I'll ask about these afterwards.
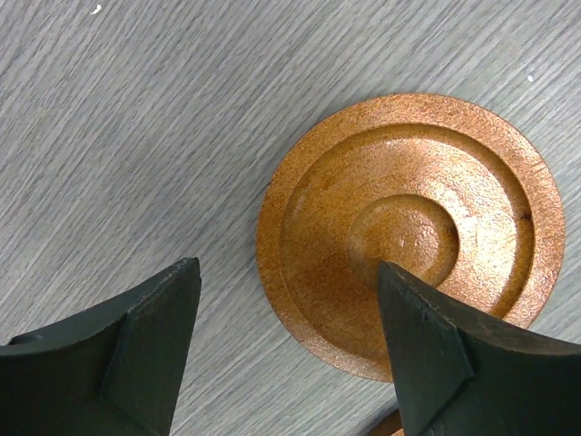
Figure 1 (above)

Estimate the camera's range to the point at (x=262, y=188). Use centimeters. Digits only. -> 15.4
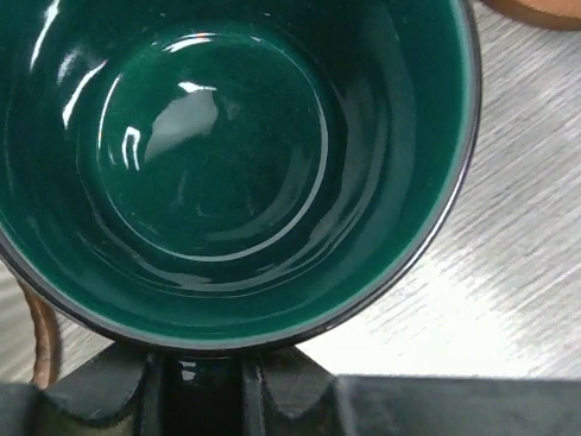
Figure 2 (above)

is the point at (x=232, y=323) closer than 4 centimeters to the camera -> no
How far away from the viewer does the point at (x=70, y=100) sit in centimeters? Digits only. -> 12.2
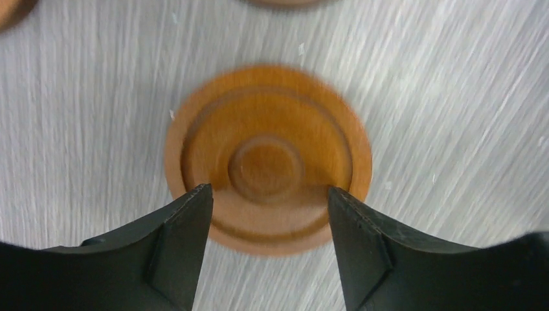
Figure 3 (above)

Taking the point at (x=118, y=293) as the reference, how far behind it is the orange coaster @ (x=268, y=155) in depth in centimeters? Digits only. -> 8.7
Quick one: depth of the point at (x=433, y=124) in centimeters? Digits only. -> 14.2
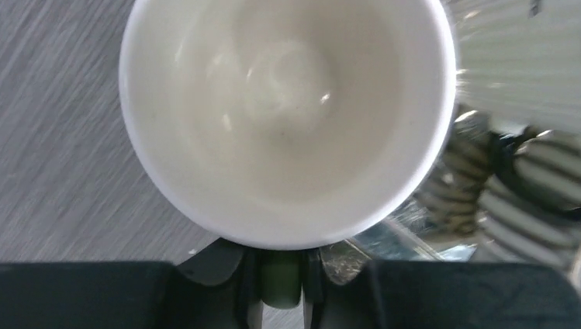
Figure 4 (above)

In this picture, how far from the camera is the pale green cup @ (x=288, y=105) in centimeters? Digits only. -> 12.9
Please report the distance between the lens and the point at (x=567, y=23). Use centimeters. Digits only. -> 9.6
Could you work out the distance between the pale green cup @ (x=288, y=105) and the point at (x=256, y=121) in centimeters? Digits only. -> 1.4
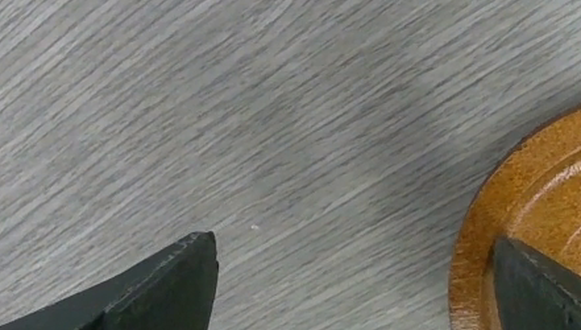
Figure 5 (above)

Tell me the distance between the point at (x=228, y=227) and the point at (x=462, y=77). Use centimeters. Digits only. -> 8.6
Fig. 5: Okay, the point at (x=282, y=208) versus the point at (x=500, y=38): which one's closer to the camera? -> point at (x=500, y=38)
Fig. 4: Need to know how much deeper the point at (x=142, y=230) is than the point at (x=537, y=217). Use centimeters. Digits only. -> 5.0
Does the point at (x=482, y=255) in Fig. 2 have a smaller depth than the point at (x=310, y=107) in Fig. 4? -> no
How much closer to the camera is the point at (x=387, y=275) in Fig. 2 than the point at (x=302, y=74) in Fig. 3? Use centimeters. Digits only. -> 4.3
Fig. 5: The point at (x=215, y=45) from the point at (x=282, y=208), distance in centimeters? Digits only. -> 5.3
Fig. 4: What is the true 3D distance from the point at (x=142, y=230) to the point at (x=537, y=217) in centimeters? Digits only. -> 20.2
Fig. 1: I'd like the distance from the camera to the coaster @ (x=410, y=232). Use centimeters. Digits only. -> 14.6
